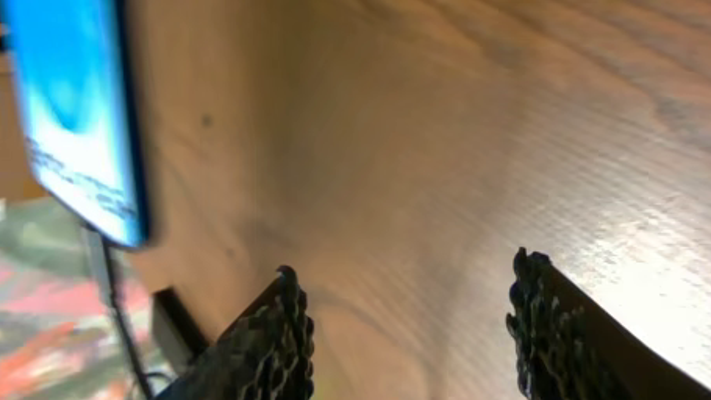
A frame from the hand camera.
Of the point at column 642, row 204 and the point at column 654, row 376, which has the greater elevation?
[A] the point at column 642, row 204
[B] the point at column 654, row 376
[B]
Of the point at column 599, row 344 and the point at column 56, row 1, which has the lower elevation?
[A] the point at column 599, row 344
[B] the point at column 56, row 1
[A]
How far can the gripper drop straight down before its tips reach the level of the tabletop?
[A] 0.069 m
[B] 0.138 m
[B]
